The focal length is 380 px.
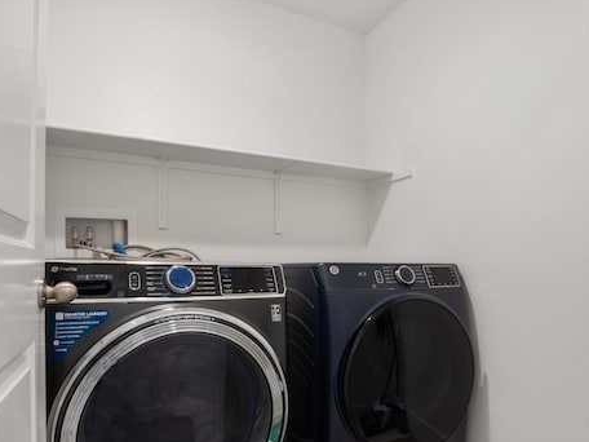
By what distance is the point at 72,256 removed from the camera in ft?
6.07

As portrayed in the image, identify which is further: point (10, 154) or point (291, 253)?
point (291, 253)

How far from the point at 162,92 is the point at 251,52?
569 mm

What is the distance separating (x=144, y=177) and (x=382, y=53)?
1578 mm

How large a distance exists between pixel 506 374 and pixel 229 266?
117 centimetres

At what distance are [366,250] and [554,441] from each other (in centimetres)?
140

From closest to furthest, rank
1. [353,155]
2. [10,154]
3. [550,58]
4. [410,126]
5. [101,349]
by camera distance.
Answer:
[10,154]
[101,349]
[550,58]
[410,126]
[353,155]

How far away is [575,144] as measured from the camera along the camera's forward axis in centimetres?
128

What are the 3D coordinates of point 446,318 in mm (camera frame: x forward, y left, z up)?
(1471, -612, -393)

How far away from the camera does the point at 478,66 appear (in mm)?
1684

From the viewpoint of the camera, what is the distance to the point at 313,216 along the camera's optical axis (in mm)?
2328

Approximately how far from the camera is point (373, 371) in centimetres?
137

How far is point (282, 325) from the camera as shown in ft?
4.27

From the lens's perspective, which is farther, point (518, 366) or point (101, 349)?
point (518, 366)

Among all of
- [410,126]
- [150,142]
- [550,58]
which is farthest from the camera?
[410,126]

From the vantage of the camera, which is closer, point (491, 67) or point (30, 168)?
point (30, 168)

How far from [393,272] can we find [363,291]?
19 centimetres

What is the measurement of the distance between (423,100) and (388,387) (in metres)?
1.45

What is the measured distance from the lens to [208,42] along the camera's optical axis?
7.13 feet

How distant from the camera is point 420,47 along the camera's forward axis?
2058mm

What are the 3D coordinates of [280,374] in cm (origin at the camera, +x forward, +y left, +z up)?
(125, 4, -51)

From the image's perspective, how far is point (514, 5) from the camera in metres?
1.54

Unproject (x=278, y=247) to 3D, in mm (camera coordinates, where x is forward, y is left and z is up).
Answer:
(2226, 87, -158)
